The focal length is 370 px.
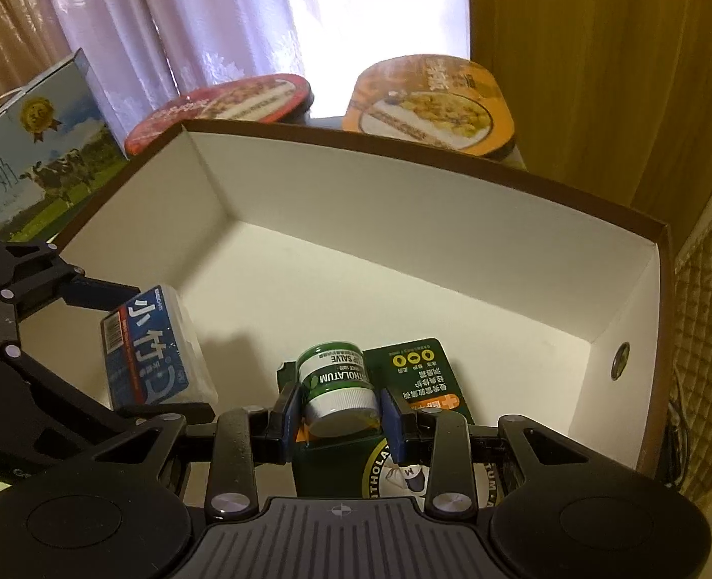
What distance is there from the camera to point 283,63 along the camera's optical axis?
1.10 m

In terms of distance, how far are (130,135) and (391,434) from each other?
1.318ft

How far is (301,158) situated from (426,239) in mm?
95

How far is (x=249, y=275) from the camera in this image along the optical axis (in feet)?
1.01

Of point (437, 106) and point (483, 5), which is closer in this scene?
point (437, 106)

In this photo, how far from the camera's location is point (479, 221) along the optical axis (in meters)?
0.20

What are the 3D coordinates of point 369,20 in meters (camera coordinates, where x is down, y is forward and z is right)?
(-0.835, 0.963, 0.050)

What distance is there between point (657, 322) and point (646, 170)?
19.91 inches

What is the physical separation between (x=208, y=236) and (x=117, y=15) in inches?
48.72

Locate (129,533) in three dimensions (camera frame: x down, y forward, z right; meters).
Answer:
(0.037, 0.041, -0.034)

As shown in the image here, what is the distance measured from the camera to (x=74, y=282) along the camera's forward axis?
17.1 centimetres

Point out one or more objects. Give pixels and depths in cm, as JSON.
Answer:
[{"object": "lip salve pack", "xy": [342, 383], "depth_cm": 13.5}]

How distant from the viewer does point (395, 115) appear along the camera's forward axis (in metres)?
0.26

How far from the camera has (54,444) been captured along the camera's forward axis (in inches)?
3.48

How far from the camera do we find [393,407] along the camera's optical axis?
0.11 meters

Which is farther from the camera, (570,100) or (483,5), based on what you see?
(570,100)

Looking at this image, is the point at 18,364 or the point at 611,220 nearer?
the point at 18,364

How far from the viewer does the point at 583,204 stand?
0.506 ft
